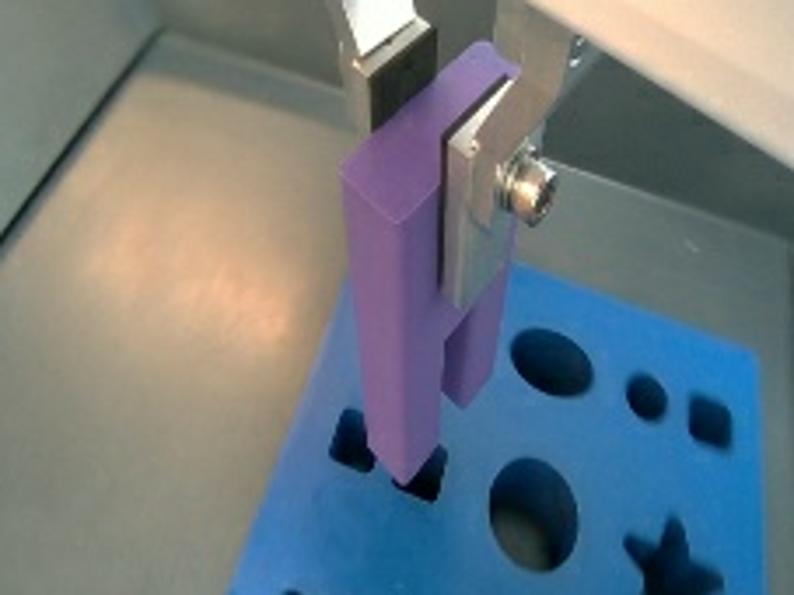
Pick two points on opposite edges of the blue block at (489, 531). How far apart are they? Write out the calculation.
Physical span ≈ 24.1 cm
Opposite edges: (253, 531), (760, 531)
Span in the image = 760 - 253 = 507 px
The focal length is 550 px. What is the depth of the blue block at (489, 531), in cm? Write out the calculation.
Distance from the camera = focal length · physical span / span in the image = 550 · 24.1 / 507 = 26.1 cm
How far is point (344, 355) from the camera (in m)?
0.292
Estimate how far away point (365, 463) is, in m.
0.307
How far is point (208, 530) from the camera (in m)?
0.301
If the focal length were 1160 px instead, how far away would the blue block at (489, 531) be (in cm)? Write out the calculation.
Distance from the camera = focal length · physical span / span in the image = 1160 · 24.1 / 507 = 55.1 cm
